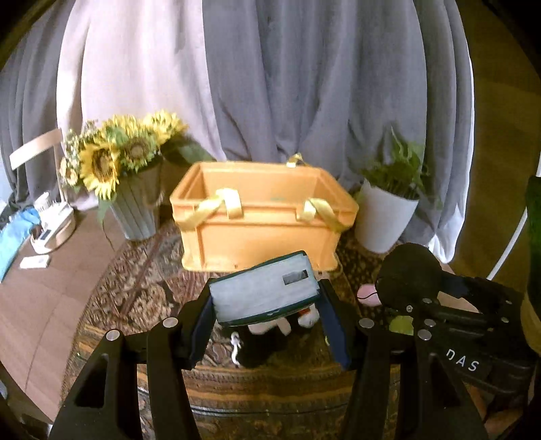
Depth reading at the white plant pot near [382, 220] (centimetres)? Round it.
Answer:
40 cm
Tell me: the pink egg-shaped toy near [367, 294] or the black-and-white plush toy near [270, 338], which is nearer the camera?
Answer:
the black-and-white plush toy
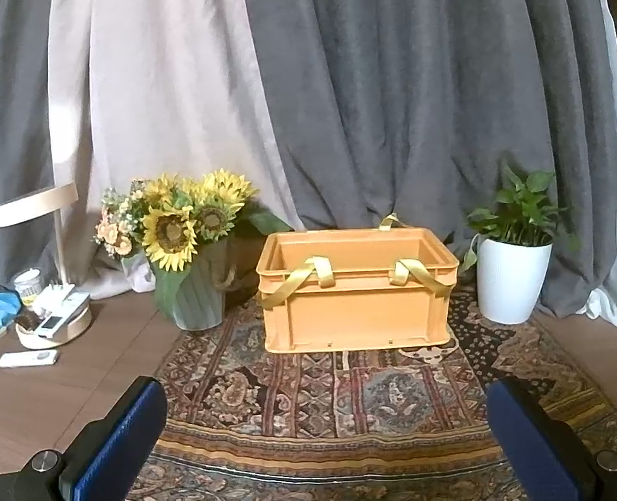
Depth reading at the white potted plant near [515, 263] (centimetres)? Round it.
Answer:
58 cm
Tell me: the point at [369, 271] or the point at [422, 480], which is nearer the camera?
Answer:
the point at [422, 480]
